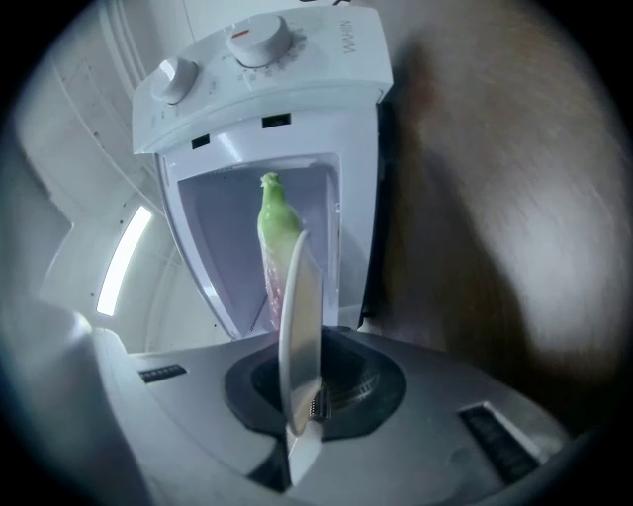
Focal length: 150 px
what is distance of the spot at 188,233 to the camera
Use a full sentence.
From the viewpoint of this photo, the spot at 188,233 is 5.7 in away.

Pick the farther one: the eggplant near 275,230 or the spot at 201,249. Use a full sentence.
Of the eggplant near 275,230 and the spot at 201,249, the more distant from the viewpoint is the spot at 201,249.

The spot at 406,203 is how far from the camera? Use a full sentence.
The camera is separated from the spot at 406,203 by 3.7 in.

